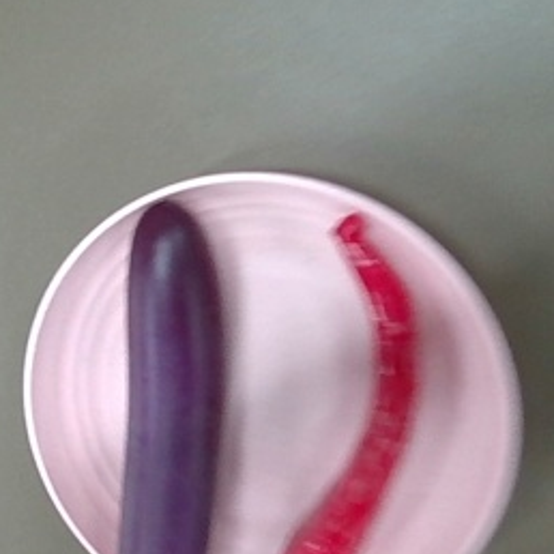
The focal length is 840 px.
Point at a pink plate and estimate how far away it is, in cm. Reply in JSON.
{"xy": [299, 323], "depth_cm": 33.7}
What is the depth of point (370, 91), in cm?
31.4
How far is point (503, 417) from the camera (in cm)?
31.2
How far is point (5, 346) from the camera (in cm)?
37.6
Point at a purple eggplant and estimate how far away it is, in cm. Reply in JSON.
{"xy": [175, 295], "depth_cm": 31.4}
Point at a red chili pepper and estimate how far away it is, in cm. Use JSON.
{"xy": [323, 548], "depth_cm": 34.0}
